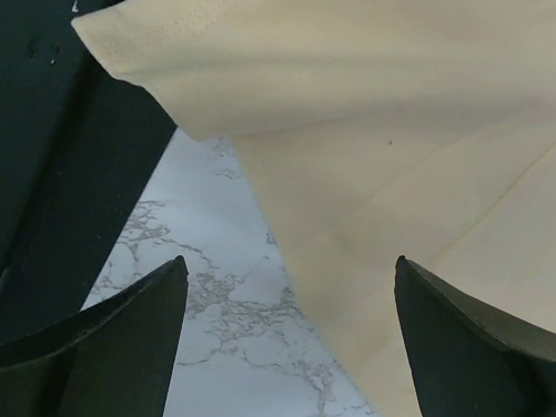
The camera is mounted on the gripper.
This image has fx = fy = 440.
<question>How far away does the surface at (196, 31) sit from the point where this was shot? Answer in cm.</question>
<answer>It's about 15.6 cm away.</answer>
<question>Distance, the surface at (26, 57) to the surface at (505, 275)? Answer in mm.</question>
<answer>Best guess: 239 mm.</answer>
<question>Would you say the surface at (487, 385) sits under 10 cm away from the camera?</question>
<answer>yep</answer>
